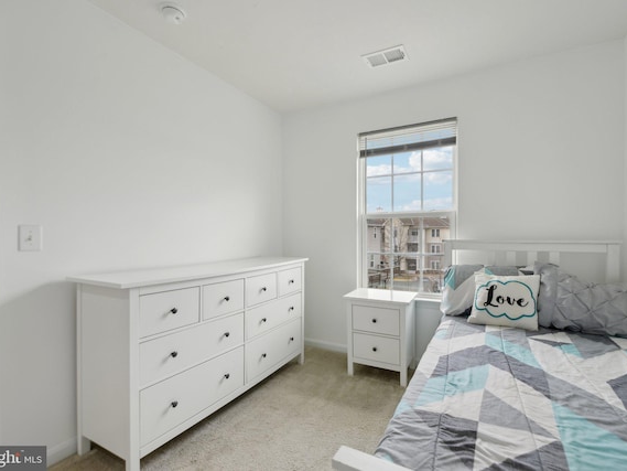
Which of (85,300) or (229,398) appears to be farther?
(229,398)

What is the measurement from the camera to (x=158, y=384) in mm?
1585

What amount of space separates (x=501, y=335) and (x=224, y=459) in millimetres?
1608

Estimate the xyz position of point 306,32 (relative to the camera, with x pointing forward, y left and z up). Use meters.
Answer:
(1.98, 0.04, 1.30)

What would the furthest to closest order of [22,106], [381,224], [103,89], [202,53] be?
[381,224] > [202,53] > [103,89] > [22,106]

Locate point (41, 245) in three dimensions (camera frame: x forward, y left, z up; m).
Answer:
(1.58, 1.35, -0.05)

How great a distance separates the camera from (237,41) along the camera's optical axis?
2.09 metres

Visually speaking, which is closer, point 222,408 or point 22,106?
point 22,106

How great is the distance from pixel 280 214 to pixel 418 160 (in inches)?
58.7

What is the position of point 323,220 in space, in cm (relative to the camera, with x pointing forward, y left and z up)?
(311, -10, 15)

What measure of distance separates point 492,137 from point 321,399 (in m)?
2.35

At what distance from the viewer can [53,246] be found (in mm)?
1630

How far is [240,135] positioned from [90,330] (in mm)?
1905

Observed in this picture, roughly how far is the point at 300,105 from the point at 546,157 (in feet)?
7.08

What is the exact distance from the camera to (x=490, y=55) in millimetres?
2212

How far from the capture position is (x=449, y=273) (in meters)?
2.24

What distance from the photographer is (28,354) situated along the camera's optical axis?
1.54 meters

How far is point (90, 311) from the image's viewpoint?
1612 mm

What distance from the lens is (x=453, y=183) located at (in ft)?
8.49

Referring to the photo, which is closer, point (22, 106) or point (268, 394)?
point (22, 106)

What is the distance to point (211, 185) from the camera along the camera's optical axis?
2.53 meters

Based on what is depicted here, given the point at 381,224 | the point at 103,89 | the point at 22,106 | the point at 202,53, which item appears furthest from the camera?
the point at 381,224

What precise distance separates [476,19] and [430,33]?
0.27m
